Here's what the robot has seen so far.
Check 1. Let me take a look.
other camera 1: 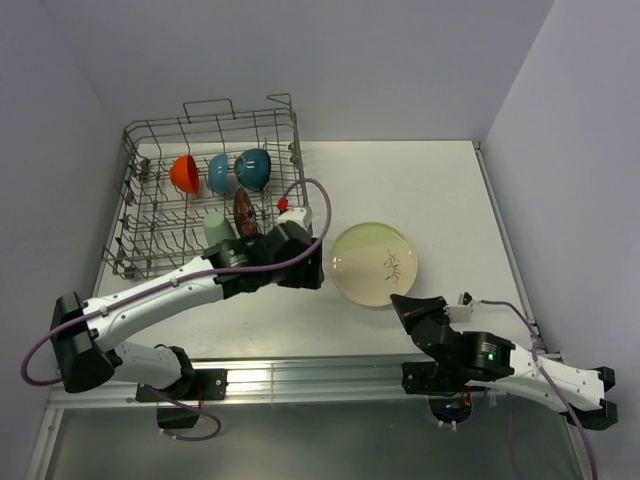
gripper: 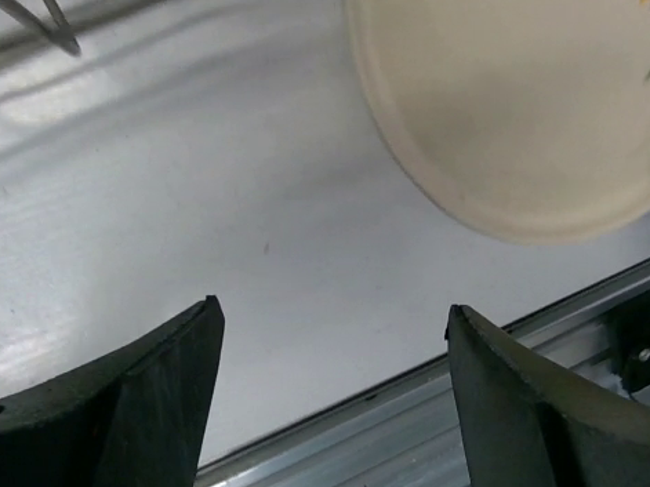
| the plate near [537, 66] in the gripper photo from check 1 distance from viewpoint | 22.0 centimeters |
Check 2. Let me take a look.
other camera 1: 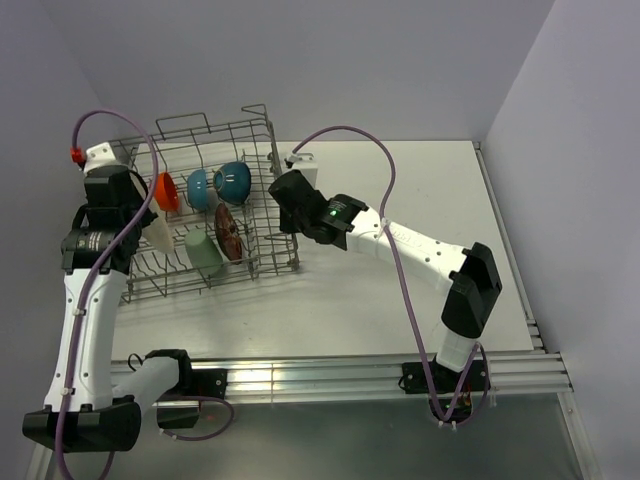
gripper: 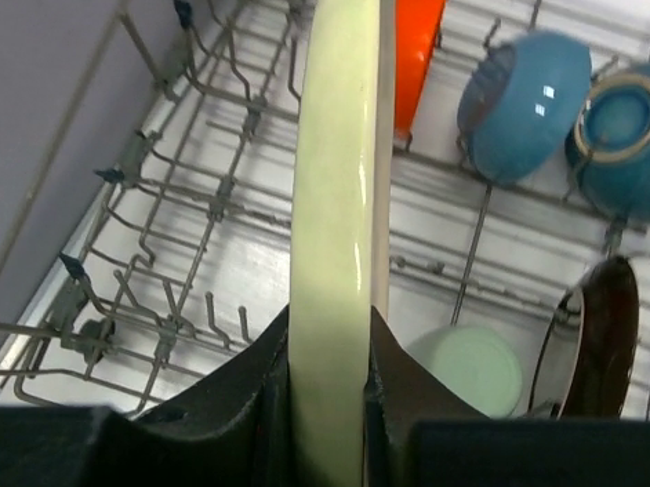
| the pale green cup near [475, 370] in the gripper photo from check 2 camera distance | 28.6 centimeters |
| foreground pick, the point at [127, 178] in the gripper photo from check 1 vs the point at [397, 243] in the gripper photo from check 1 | the point at [127, 178] in the gripper photo from check 1 |
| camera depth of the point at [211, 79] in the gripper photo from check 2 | 45.9 centimeters |
